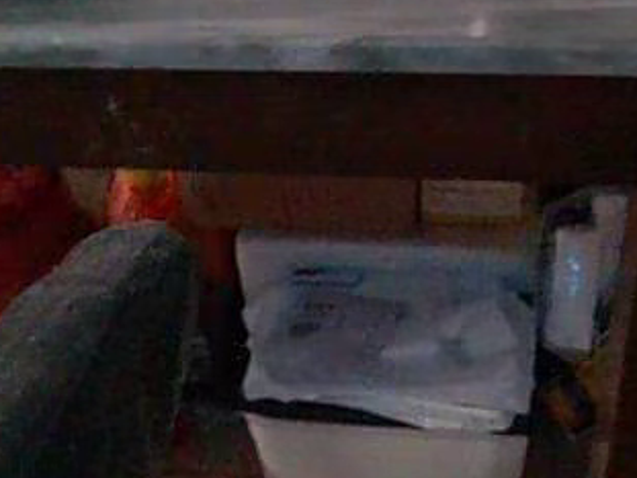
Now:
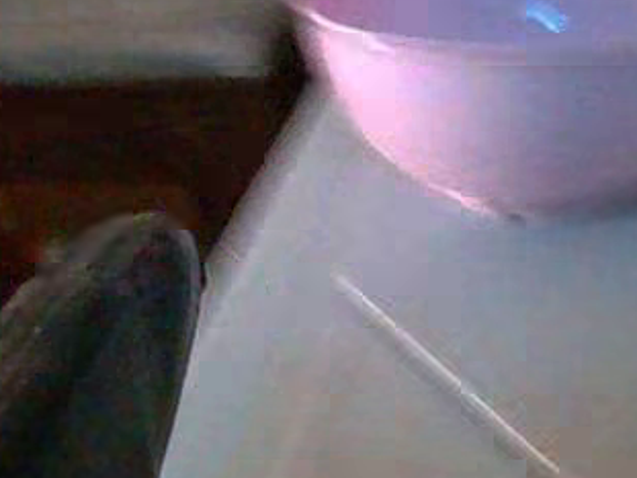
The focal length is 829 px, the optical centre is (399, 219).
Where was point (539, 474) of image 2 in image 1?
out of view
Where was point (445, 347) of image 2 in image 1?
out of view
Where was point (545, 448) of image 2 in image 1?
out of view
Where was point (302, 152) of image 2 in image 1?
out of view
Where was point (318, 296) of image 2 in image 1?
out of view
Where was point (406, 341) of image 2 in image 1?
out of view
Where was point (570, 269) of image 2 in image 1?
out of view
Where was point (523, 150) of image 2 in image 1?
out of view
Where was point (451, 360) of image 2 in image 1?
out of view
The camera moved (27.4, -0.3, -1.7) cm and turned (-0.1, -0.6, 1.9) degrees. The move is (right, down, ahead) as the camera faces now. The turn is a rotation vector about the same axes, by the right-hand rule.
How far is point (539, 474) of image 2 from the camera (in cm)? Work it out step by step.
In image 1: out of view, so can't triangulate
Depth by eye ≈ 16.1 cm
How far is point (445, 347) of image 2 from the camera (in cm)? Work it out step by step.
In image 1: out of view, so can't triangulate
Depth by eye ≈ 19.9 cm
